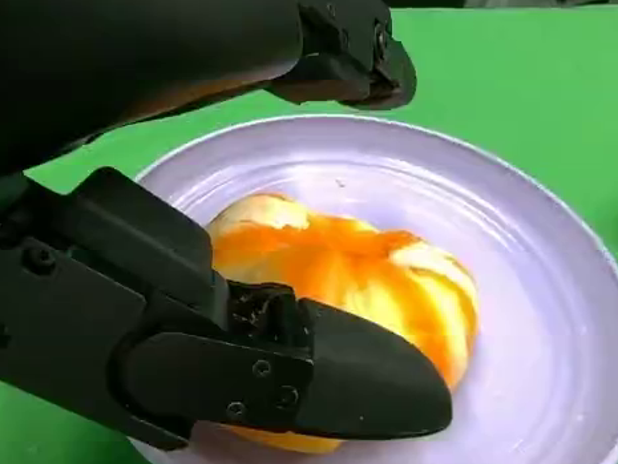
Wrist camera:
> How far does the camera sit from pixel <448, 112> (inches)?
Approximately 13.2 inches
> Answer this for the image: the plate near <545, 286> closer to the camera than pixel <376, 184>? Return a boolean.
True
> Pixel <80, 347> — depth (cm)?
Approximately 8.5 centimeters
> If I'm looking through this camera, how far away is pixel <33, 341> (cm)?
Approximately 8.3 centimeters
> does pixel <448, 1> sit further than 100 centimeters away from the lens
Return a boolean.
False
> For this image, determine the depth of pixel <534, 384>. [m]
Approximately 0.179 meters
